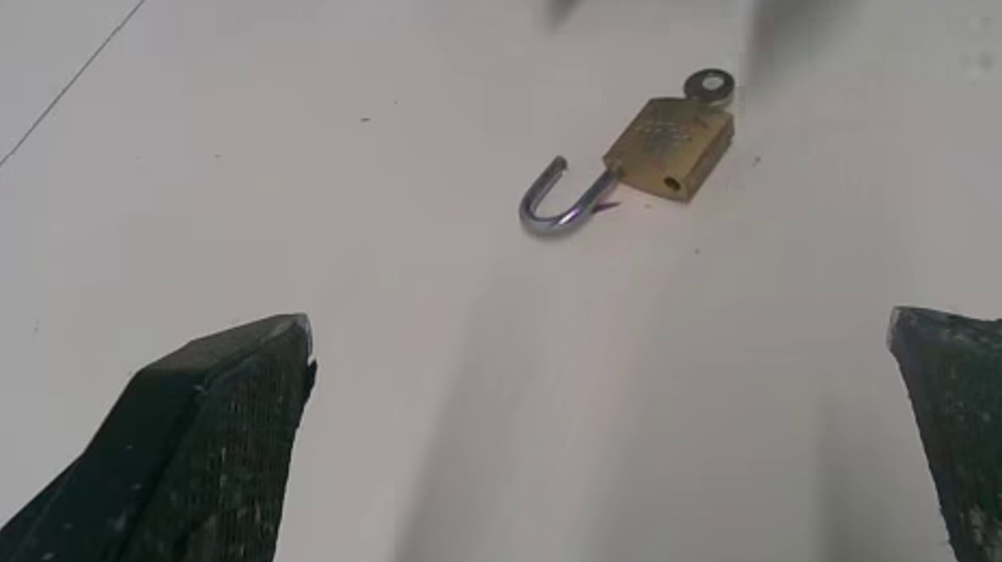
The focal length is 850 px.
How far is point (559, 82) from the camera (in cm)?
22.5
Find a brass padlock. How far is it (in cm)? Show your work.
Pixel: (677, 138)
Endpoints: (536, 232), (726, 114)
Apparent span = √((726 − 536)² + (232 − 114)²) = 224 px
Actual span ≈ 5.1 cm
Depth = focal length × actual span ÷ apparent span = 850 × 5.1 ÷ 224 = 19.4 cm
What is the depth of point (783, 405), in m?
0.155
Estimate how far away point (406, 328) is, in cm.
19.3
